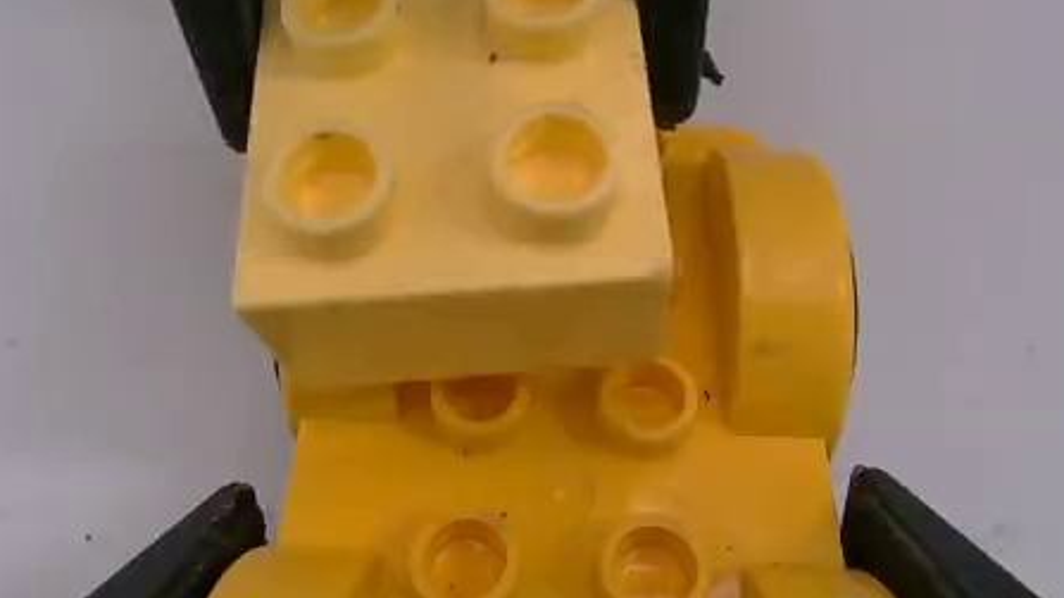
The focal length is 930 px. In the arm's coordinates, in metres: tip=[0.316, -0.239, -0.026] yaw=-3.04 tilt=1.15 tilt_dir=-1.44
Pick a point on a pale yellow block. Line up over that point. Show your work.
Pale yellow block: at (451, 110)
Going straight down, the gripper lands at: (551, 527)
Error right in the image: about -0.004 m
Error up in the image: about 0.021 m
Image right, in the arm's axes = (cos(yaw), sin(yaw)) = (cos(-3.04), sin(-3.04)) = (-0.995, -0.101)
Image up, in the arm's axes = (-sin(yaw), cos(yaw)) = (0.101, -0.995)
Move = error right * image right + error up * image up = -0.004 * (-0.995, -0.101) + 0.021 * (0.101, -0.995) = (0.006, -0.020) m
Goal = tip + move = (0.316, -0.239) + (0.006, -0.020) = (0.322, -0.259) m
Distance to move = sqrt(0.006^2 + (-0.020)^2) = 0.021 m
Lined up to begin with (within 0.02 m)? 0.021 >= 0.02, so no
